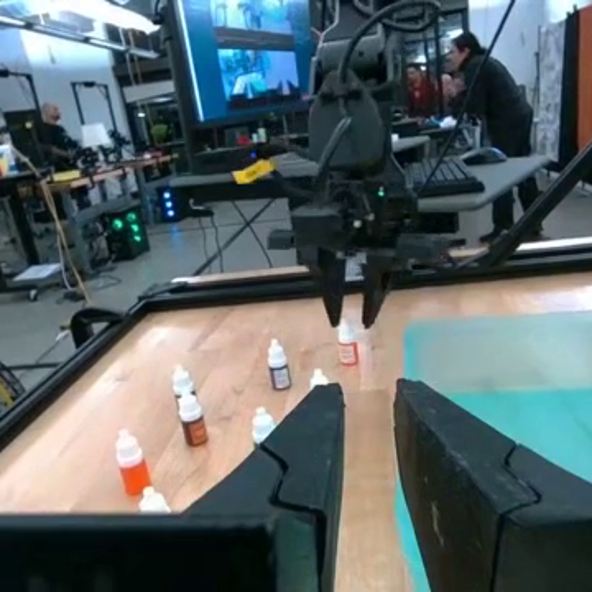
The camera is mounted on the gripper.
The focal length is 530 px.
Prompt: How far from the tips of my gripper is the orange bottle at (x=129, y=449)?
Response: about 32.4 centimeters

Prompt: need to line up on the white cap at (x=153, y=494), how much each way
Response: 12.6 centimeters left, then 20.4 centimeters down

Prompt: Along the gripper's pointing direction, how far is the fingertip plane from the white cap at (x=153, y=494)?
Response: about 21.4 centimeters

